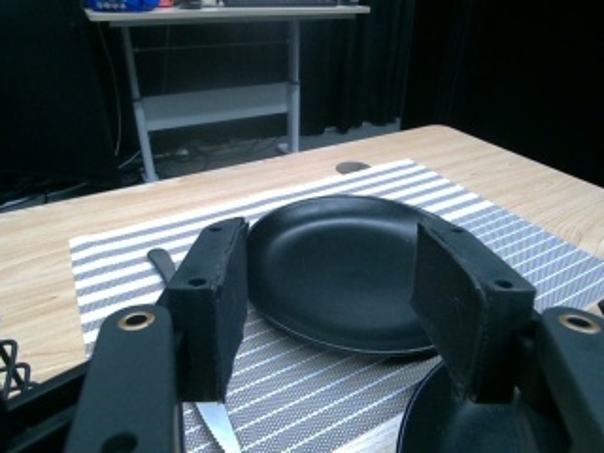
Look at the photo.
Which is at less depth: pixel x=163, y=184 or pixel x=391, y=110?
Pixel x=163, y=184.
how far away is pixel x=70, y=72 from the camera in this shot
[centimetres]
Roughly 136 cm.
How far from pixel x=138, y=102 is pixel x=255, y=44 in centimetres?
Roughly 67 cm.
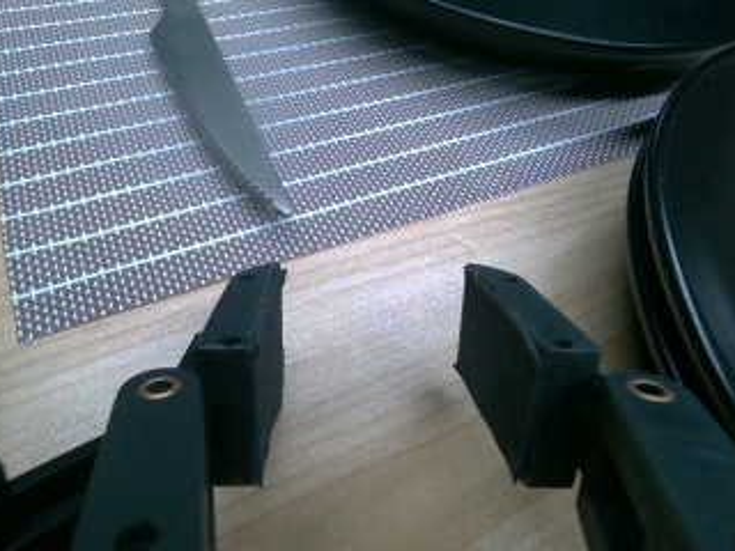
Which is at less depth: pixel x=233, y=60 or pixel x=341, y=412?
Pixel x=341, y=412.
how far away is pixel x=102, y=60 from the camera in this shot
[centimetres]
Roughly 16 cm.
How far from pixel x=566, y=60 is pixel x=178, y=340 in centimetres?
Roughly 15 cm.
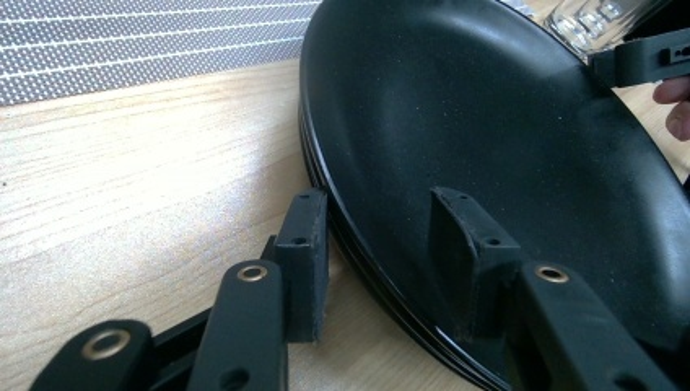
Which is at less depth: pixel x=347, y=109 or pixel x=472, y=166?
Pixel x=347, y=109.
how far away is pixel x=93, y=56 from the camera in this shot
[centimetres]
Roughly 14 cm.
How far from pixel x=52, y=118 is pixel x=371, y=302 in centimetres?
Roughly 13 cm.
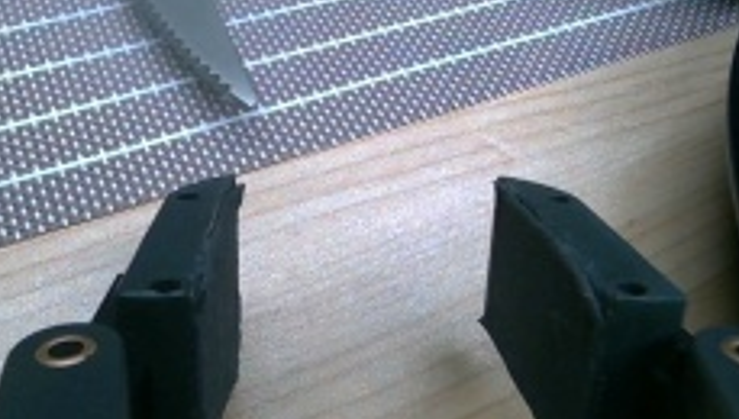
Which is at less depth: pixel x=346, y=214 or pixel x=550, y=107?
Pixel x=346, y=214.
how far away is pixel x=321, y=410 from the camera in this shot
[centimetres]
Roughly 11 cm.
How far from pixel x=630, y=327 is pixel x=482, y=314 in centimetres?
Roughly 5 cm.
